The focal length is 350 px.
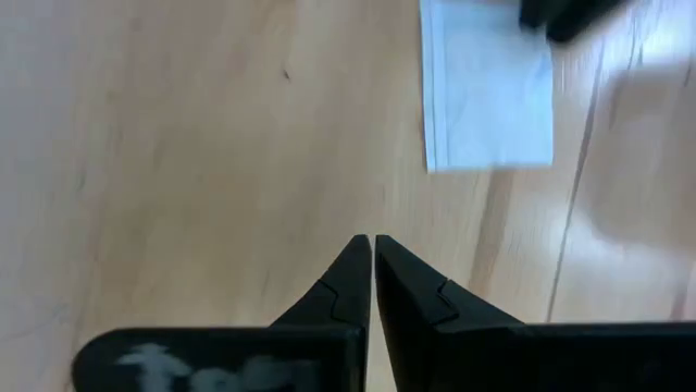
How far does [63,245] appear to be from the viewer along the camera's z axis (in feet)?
0.333

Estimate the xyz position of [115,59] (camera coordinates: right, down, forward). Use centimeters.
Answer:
(-6.7, -3.9, 10.2)

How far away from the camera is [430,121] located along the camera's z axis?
13.1 cm

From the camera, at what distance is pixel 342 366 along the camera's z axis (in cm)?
3.6

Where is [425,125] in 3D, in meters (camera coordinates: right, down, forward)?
(0.029, -0.026, 0.131)

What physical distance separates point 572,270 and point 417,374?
0.122 metres

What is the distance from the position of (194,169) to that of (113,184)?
0.075 feet

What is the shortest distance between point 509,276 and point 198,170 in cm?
12.6

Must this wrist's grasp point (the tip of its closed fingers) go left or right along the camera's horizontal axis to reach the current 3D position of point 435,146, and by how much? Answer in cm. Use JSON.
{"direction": "right", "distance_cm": 2.3}

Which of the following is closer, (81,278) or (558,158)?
(81,278)

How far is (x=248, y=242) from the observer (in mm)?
116

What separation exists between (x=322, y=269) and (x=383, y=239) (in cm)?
3.1

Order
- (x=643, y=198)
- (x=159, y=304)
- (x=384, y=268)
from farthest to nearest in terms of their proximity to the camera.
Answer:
(x=643, y=198) > (x=159, y=304) > (x=384, y=268)

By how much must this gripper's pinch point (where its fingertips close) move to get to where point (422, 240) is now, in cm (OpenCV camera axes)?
(1.8, -0.2, 2.5)

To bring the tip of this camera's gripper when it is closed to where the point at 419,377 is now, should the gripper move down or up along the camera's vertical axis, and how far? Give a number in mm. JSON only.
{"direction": "down", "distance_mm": 16}

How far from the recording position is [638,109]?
160mm

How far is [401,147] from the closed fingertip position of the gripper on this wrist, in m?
0.042

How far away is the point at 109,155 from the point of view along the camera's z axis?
10.3cm

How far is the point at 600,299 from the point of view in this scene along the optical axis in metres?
0.161

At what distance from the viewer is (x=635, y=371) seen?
3.7cm

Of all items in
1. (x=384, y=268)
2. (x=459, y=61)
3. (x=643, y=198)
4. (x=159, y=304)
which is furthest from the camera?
(x=643, y=198)

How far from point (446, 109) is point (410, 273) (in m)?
0.077

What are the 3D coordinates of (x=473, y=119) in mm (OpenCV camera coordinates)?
(49, -29, 136)

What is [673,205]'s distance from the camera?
17.0 centimetres

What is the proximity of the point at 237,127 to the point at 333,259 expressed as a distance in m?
0.054

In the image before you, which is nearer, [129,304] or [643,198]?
[129,304]

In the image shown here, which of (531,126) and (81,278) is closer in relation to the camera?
(81,278)
